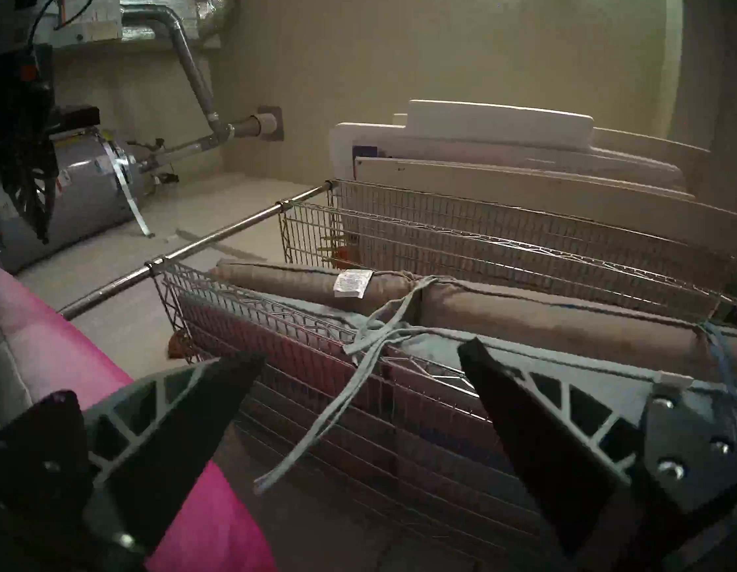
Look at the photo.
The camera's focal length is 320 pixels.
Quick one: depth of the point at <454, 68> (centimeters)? 174.2 cm, roughly.
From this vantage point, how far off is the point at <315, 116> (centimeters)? Its depth is about 234.1 cm.
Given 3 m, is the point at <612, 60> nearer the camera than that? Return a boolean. true
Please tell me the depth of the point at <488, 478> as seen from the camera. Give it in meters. I'd say 0.427 m.
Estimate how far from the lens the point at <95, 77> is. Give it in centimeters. 175.5 cm, roughly.
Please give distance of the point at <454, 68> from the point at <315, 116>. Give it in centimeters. About 109.8 cm.
